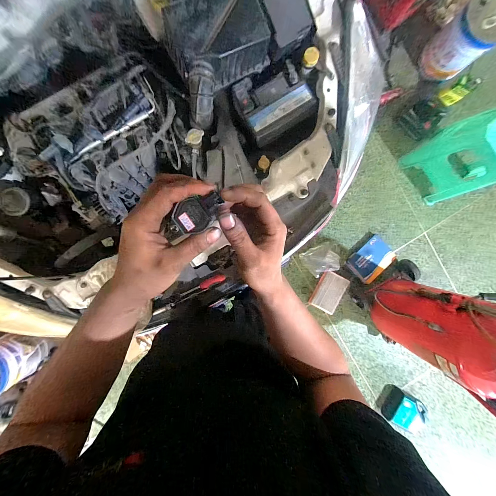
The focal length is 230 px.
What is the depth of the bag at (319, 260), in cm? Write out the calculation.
Edges: (302, 265), (339, 250)
Real size: about 25.6 cm
Apparent size = sqrt((339 - 302)^2 + (265 - 250)^2) = 40 px
Distance = focal length * real size / apparent size = 230 * 25.6 / 40 = 147.2 cm
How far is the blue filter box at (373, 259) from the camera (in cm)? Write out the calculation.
Edges: (354, 275), (387, 243)
Real size: about 29.6 cm
Apparent size = sqrt((387 - 354)^2 + (275 - 243)^2) = 46 px
Distance = focal length * real size / apparent size = 230 * 29.6 / 46 = 148.0 cm
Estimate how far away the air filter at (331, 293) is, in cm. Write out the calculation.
Edges: (338, 274), (319, 309)
Real size: about 26.6 cm
Apparent size = sqrt((338 - 319)^2 + (309 - 274)^2) = 40 px
Distance = focal length * real size / apparent size = 230 * 26.6 / 40 = 152.9 cm
